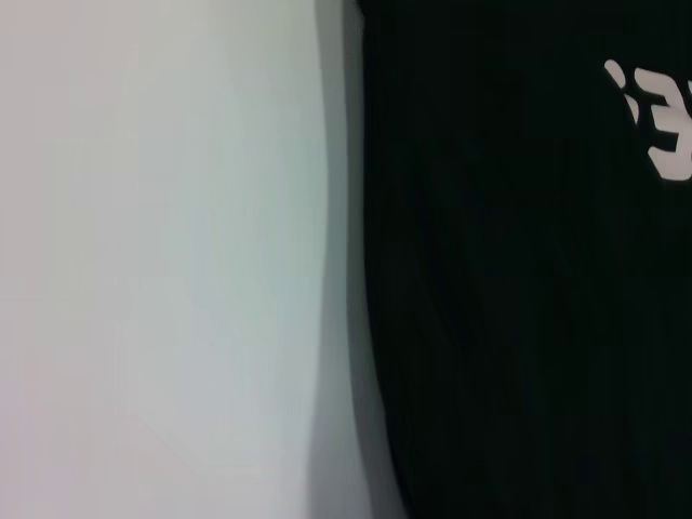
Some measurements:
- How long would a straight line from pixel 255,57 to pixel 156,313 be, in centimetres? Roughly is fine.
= 8
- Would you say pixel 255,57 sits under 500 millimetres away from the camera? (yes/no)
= yes
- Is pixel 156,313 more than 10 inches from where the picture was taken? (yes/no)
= no
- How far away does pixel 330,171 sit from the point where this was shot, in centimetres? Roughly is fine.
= 20
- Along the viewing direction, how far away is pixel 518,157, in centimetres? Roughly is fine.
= 23
